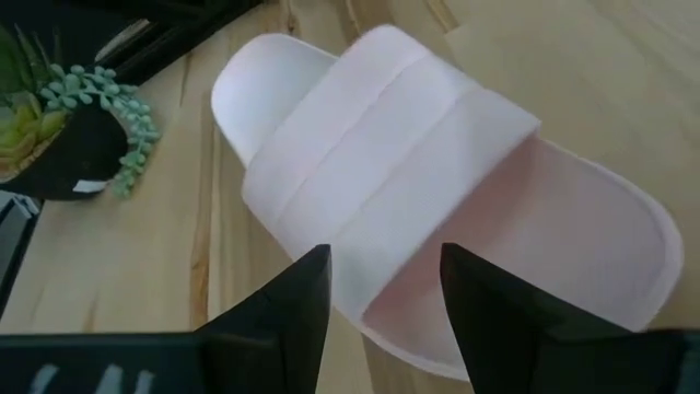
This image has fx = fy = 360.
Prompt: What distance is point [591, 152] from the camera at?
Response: About 14.2 cm

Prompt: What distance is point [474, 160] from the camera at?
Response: About 10.5 cm

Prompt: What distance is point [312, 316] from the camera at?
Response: About 7.7 cm

